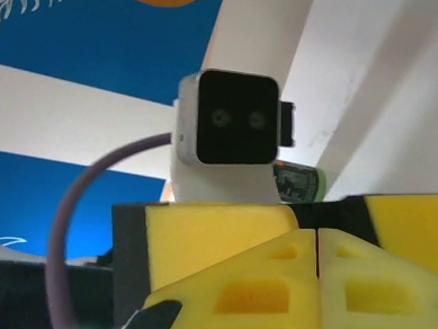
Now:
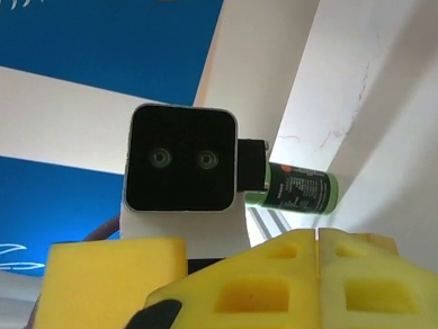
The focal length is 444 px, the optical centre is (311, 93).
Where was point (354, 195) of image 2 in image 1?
[340, 187]
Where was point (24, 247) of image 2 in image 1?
[24, 240]
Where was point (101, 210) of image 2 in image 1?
[99, 205]
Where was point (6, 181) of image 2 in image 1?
[9, 177]
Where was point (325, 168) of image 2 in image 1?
[314, 163]
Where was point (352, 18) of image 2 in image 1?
[340, 27]
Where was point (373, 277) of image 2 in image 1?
on the gripper
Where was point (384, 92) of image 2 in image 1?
[368, 94]
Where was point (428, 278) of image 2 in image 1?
on the gripper
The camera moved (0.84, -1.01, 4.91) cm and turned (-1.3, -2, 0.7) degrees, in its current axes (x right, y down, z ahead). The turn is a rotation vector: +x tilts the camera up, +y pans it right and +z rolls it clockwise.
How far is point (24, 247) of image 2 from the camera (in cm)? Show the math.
Match in image 1: (24, 240)
Lens distortion: too large to triangulate
Depth by eye ≈ 64.9 cm
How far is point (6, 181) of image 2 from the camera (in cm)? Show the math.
Match in image 1: (9, 177)
Lens distortion: too large to triangulate
Depth by eye ≈ 62.1 cm
